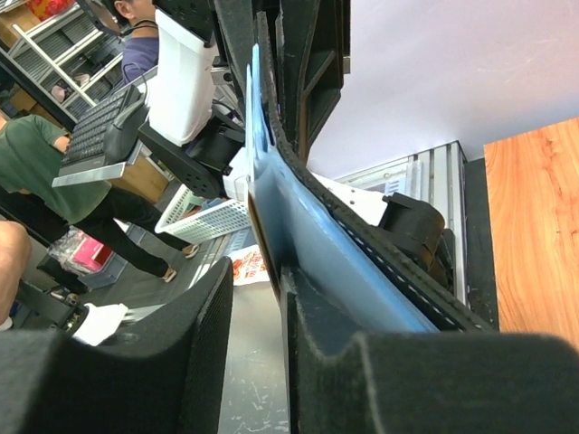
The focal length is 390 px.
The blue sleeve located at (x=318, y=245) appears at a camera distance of 10.2cm.
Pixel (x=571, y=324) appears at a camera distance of 40.1cm.
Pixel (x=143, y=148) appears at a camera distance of 53.6cm.
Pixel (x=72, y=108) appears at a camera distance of 384.8cm.
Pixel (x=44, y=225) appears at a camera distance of 370.7cm.
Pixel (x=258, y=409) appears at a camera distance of 54.0cm.
